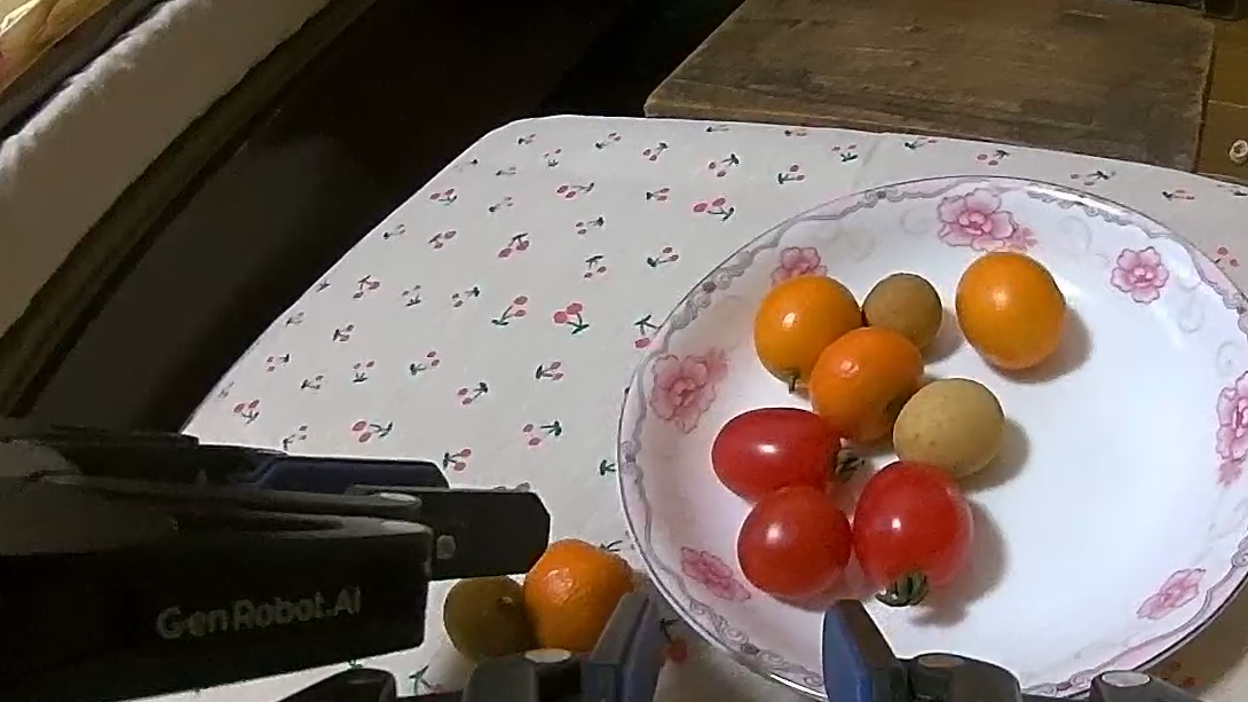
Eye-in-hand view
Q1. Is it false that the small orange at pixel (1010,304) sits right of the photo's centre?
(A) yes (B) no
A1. B

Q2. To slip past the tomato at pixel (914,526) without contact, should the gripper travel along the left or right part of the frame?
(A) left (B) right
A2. A

